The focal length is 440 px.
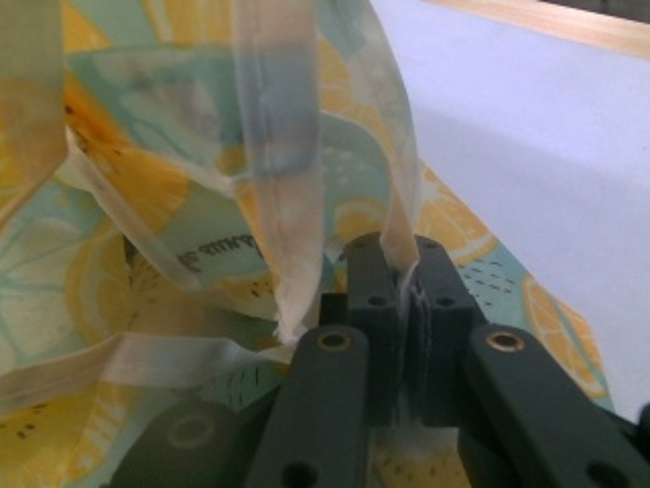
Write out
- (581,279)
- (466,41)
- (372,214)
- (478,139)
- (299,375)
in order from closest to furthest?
(299,375) → (372,214) → (581,279) → (478,139) → (466,41)

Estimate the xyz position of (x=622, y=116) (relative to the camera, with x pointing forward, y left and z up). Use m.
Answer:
(0.205, -0.145, 0.062)

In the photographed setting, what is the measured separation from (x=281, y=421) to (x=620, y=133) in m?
0.218

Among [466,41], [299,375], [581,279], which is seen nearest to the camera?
[299,375]

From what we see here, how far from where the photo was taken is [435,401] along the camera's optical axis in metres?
0.078

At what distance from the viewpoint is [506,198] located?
7.60 inches

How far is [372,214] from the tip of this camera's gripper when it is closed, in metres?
0.022

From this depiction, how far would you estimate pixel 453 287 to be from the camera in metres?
0.083

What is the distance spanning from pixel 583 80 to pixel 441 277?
0.676 ft

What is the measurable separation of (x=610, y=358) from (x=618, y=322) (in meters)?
0.015

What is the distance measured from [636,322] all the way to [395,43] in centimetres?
23.1

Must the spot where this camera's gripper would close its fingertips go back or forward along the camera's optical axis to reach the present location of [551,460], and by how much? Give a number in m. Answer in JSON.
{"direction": "back", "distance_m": 0.066}

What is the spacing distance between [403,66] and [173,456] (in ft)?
0.897

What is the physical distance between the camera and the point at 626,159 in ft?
0.617

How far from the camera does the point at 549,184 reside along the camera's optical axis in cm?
19.1

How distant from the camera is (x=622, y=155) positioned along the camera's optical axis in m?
0.190

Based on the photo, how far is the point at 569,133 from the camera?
20.7cm

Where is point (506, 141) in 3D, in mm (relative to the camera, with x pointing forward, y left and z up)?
(215, -91, 51)

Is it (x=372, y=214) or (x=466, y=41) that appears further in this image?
(x=466, y=41)

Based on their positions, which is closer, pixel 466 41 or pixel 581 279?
pixel 581 279

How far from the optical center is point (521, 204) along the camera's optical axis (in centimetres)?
18.9

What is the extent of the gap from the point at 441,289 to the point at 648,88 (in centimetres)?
21.2

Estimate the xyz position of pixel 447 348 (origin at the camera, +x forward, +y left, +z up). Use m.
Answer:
(0.076, -0.022, -0.018)

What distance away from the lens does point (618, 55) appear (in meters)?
0.234

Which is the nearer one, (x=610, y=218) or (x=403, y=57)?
(x=610, y=218)

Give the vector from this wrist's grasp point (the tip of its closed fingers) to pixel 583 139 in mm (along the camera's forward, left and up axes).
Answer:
(90, -108, 56)

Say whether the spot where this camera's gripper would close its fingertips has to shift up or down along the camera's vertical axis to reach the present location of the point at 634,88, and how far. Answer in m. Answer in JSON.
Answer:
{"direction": "up", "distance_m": 0.086}
